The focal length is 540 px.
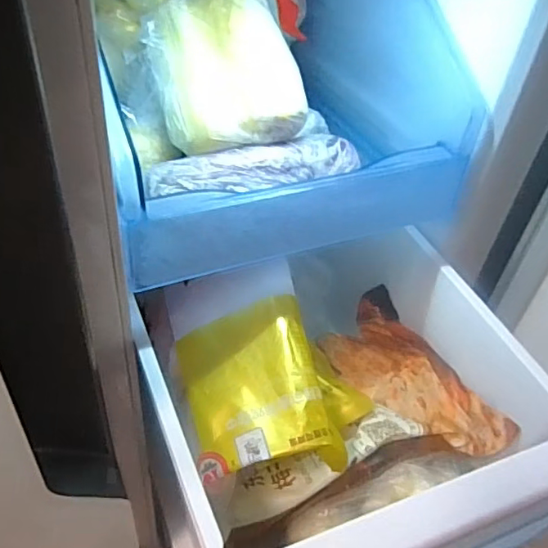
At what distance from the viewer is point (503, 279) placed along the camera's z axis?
50.1cm

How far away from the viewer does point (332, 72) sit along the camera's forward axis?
0.57 m

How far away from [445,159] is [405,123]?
2.72 inches

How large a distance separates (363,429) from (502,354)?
12.6 cm

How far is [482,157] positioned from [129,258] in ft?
0.95

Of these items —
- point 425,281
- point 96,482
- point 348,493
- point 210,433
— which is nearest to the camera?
point 96,482

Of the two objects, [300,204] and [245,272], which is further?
[245,272]

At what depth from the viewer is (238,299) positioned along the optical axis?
454mm

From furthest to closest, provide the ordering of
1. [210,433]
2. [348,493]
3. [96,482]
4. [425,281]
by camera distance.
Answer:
[425,281], [348,493], [210,433], [96,482]

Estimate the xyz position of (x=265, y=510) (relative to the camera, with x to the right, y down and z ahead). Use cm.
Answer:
(-0.8, 19.2, 43.5)

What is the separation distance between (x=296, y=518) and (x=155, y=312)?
21.3 centimetres

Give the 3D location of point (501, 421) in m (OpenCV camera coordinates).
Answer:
(0.183, 0.120, 0.446)

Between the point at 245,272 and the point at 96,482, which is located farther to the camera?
the point at 245,272

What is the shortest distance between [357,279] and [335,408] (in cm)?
16.1

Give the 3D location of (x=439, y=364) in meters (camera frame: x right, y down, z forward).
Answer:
(0.148, 0.082, 0.496)

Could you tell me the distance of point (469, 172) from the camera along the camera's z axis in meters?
0.45

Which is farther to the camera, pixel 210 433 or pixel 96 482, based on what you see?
pixel 210 433

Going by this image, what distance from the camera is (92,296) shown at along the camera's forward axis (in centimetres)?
32.5

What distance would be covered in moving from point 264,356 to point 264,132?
0.17 meters

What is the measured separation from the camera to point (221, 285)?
0.47 m

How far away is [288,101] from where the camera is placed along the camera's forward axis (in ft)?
1.39

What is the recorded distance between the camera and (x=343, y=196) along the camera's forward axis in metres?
0.41

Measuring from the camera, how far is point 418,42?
45.8 cm
